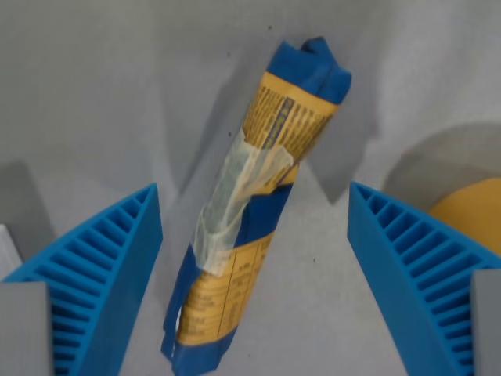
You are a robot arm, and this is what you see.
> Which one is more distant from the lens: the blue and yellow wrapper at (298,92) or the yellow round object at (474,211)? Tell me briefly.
Looks like the yellow round object.
